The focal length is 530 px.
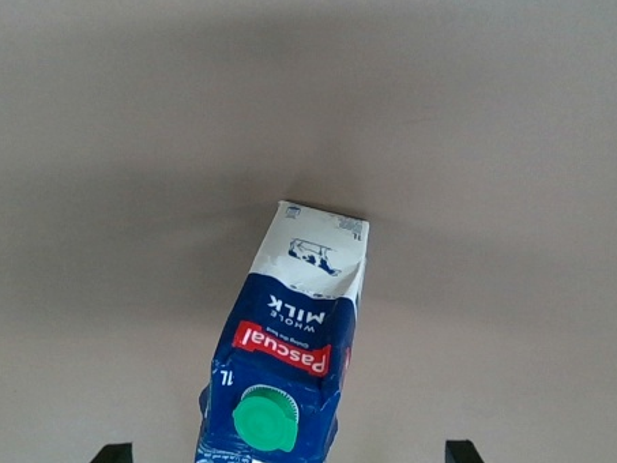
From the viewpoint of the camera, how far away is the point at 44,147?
0.440 metres

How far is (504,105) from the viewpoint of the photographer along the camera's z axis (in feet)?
1.239

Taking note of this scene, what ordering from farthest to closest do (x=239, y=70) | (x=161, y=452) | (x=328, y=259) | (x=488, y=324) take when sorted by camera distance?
(x=161, y=452), (x=488, y=324), (x=239, y=70), (x=328, y=259)

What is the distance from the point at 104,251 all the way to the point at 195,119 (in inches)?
6.16

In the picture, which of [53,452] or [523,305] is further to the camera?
[53,452]

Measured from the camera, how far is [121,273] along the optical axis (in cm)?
48.6

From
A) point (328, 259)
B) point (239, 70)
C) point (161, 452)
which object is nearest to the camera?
point (328, 259)

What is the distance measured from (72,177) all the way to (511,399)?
0.446m

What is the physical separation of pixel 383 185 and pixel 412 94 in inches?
2.87

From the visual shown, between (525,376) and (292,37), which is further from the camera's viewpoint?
(525,376)

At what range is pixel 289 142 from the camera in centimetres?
41.1

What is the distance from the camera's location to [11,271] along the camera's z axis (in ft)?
1.647

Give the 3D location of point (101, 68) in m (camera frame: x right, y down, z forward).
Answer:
(-0.155, -0.122, 0.405)

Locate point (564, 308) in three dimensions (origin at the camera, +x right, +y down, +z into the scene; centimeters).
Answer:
(22.0, 6.6, 44.2)

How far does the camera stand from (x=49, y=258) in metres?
0.489

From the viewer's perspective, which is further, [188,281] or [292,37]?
[188,281]

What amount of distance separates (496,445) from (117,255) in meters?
0.417

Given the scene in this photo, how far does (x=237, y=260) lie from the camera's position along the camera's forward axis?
46.4cm

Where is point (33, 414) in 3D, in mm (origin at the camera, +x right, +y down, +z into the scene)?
(-310, 207, 589)

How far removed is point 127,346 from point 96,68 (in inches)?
10.52

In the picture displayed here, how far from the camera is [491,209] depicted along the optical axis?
41.2 cm

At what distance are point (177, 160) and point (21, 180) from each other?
0.144 m

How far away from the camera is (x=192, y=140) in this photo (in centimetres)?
42.1
